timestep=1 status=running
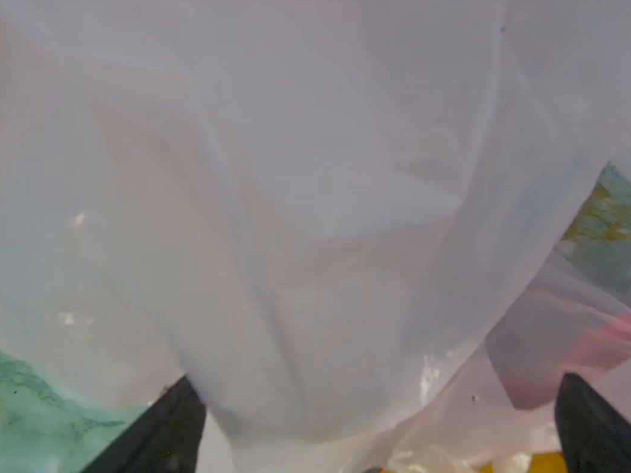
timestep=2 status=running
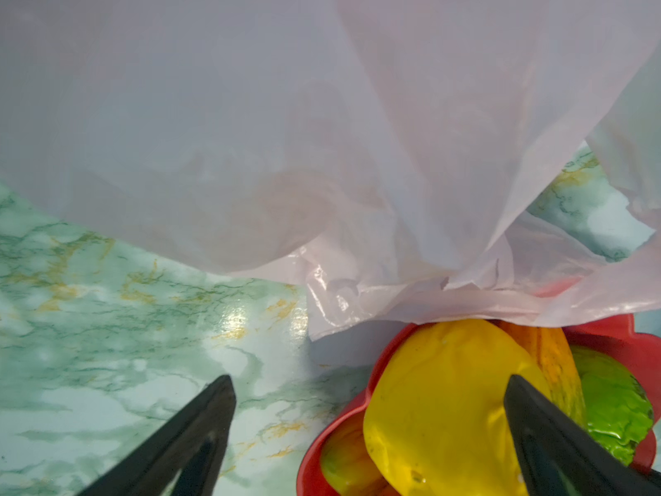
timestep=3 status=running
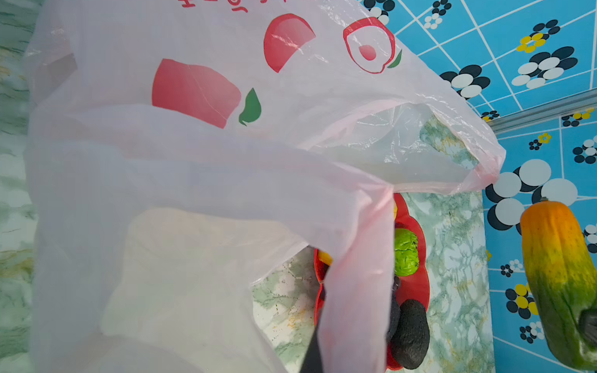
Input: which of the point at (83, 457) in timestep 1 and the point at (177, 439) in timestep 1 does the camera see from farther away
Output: the point at (83, 457) in timestep 1
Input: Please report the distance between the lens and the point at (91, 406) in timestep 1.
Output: 22.6 cm
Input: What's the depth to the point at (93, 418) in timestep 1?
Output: 22.7 cm
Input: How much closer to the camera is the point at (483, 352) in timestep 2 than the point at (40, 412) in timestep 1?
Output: 11.7 cm
